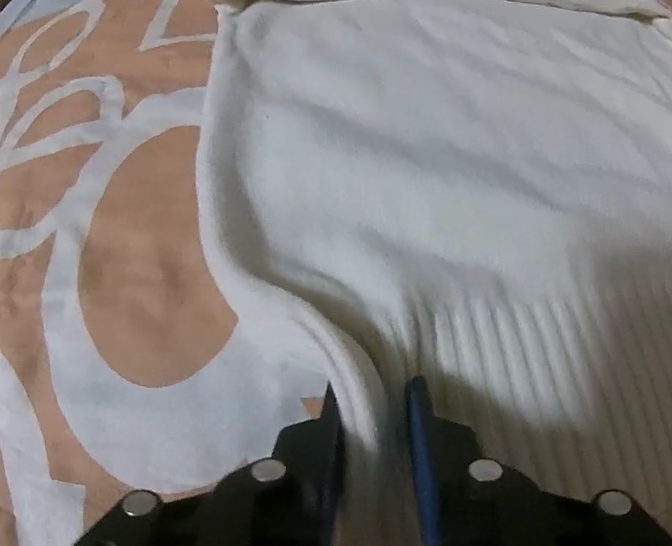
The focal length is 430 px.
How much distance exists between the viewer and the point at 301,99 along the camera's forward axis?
7.60 inches

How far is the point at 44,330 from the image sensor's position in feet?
0.472

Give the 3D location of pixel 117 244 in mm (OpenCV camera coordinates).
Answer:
(-92, -12, 163)

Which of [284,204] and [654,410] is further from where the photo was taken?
[284,204]

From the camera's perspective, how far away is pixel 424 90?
7.67 inches

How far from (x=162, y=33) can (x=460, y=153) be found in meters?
0.235

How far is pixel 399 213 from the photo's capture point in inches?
6.08

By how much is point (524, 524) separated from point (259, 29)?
27.1 centimetres

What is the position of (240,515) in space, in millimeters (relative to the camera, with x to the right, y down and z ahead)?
(-18, 43, 66)

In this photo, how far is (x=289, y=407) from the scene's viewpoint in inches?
5.00

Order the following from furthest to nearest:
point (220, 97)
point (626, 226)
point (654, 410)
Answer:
point (220, 97), point (626, 226), point (654, 410)

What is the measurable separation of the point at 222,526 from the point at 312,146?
148 mm

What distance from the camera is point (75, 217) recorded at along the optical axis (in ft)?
0.568

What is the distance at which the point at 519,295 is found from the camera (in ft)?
0.445

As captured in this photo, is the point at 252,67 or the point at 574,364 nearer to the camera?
the point at 574,364

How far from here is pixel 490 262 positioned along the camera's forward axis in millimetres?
142

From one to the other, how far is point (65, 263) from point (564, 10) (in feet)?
1.207
